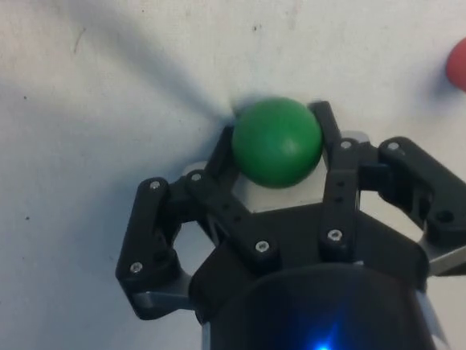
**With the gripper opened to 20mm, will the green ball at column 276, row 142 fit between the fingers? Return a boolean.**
false

